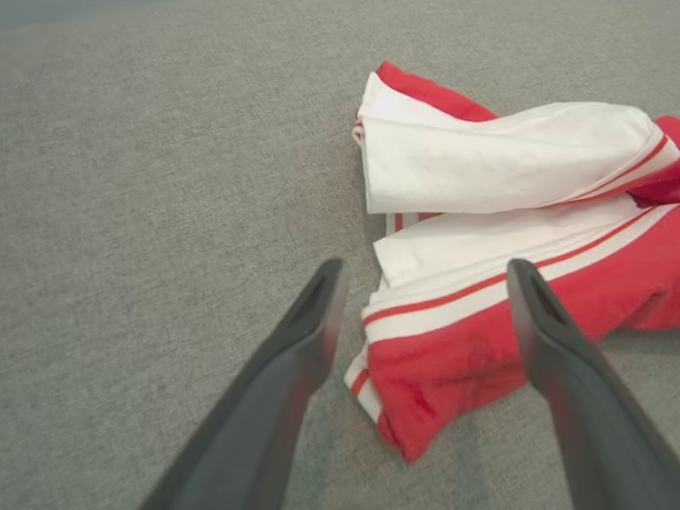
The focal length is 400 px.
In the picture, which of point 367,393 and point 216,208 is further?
point 216,208

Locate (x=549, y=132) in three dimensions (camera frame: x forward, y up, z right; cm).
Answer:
(16.5, 5.5, 9.3)

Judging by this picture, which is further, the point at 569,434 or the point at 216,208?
the point at 216,208

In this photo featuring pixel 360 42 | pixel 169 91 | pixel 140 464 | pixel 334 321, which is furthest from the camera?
pixel 360 42

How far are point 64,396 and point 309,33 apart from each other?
241mm

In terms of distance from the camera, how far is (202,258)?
17.9 cm

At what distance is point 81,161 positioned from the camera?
0.674 ft

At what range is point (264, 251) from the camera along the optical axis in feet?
0.59

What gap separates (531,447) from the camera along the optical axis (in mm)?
143

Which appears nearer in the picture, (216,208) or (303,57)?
(216,208)

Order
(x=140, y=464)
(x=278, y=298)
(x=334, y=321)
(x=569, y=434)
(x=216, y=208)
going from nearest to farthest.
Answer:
(x=569, y=434)
(x=334, y=321)
(x=140, y=464)
(x=278, y=298)
(x=216, y=208)

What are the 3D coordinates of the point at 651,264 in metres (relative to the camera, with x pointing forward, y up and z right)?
(0.128, -0.004, 0.113)

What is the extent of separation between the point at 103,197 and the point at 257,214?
68 millimetres

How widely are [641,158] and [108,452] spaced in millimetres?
230

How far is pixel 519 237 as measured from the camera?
0.555ft

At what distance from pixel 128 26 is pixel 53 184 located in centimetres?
14.0

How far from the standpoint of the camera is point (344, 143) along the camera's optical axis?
0.21 metres

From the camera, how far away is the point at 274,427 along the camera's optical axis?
0.07 meters

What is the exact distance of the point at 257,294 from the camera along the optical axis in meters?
0.17

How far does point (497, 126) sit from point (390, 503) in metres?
0.17

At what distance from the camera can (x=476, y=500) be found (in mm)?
136

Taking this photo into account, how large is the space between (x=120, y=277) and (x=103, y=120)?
0.10m

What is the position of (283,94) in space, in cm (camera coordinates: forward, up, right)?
(23.2, 9.1, -3.1)
